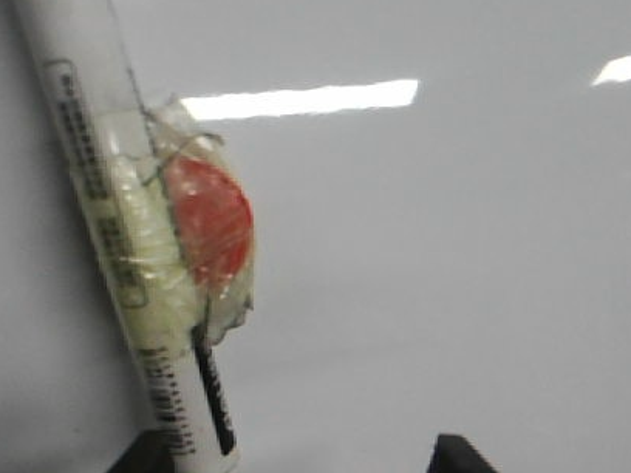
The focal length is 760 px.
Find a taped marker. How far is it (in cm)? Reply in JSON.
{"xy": [143, 262], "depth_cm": 13.8}
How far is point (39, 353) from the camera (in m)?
0.17
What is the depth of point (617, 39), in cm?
17.2
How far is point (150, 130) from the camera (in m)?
0.14
